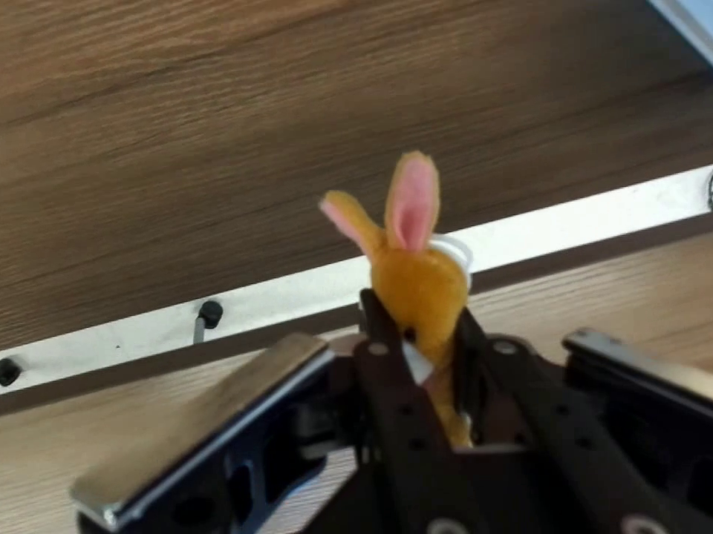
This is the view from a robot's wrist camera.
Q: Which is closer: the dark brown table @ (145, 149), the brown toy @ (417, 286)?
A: the brown toy
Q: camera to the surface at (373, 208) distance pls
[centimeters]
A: 37.0 centimeters
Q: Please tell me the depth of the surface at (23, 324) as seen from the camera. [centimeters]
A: 37.8 centimeters
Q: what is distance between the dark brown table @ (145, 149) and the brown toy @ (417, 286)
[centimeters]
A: 23.9 centimeters
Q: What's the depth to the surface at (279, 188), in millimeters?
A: 352 millimeters
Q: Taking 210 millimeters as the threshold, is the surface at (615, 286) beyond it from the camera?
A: yes
